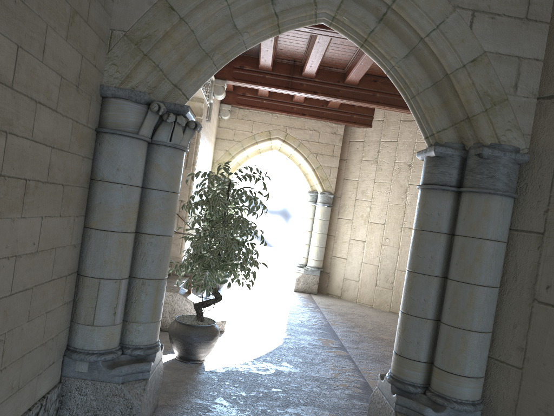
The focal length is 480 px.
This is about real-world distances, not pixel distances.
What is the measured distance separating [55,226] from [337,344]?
365 cm

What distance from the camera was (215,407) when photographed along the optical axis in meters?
3.01

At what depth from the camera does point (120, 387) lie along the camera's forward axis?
2325mm

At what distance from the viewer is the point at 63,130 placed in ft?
6.31

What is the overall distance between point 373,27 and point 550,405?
2052 millimetres

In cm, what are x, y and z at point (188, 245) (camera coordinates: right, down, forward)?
(-120, 21, 645)

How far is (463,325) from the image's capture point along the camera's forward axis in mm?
2411

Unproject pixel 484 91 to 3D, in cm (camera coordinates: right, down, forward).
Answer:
(103, -69, 239)

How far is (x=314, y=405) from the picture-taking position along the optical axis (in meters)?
3.28

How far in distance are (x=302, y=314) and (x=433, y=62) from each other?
4.41 metres

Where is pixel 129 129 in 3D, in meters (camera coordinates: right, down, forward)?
(-0.71, -0.48, 2.30)

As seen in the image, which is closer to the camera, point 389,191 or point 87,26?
point 87,26

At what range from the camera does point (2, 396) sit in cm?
174

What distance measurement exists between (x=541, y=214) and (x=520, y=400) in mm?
925

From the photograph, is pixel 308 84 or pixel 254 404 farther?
pixel 308 84

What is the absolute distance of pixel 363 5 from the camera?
8.10ft

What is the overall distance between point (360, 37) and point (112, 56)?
1270mm

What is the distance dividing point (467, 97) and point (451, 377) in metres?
1.41

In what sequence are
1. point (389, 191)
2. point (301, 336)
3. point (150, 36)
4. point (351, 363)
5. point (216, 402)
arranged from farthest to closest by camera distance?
point (389, 191) > point (301, 336) > point (351, 363) > point (216, 402) > point (150, 36)

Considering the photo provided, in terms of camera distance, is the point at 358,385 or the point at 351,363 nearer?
the point at 358,385

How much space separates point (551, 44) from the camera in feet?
8.00

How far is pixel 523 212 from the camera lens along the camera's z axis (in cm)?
246

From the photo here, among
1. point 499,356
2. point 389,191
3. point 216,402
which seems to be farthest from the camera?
point 389,191
